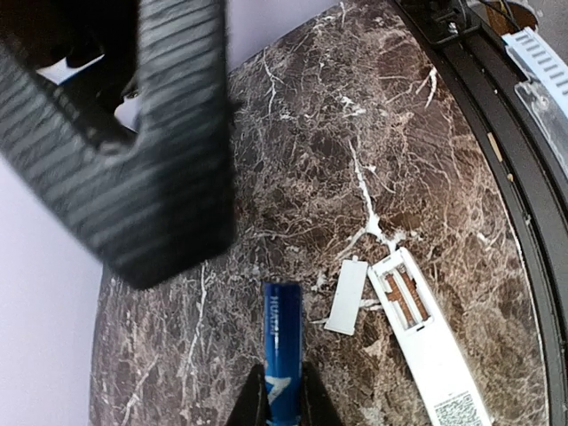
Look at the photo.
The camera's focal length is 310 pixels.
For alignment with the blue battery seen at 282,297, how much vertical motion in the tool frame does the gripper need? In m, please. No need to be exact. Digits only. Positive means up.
0.04
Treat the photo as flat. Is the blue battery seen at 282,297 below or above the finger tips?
above
